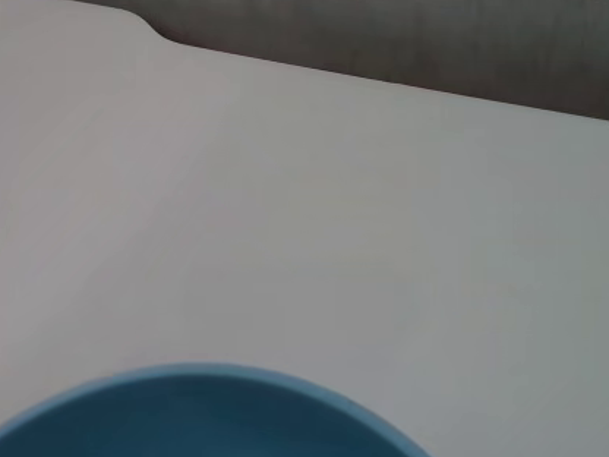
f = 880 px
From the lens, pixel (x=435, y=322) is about 39.6 cm away.
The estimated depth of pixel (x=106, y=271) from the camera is 43.4 cm.
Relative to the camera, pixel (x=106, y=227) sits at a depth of 45.6 cm.
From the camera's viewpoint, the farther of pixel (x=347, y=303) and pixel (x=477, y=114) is pixel (x=477, y=114).
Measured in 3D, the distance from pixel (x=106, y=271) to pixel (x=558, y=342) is 21.5 cm.
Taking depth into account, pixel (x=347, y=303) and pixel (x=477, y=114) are 14.9 cm apart.
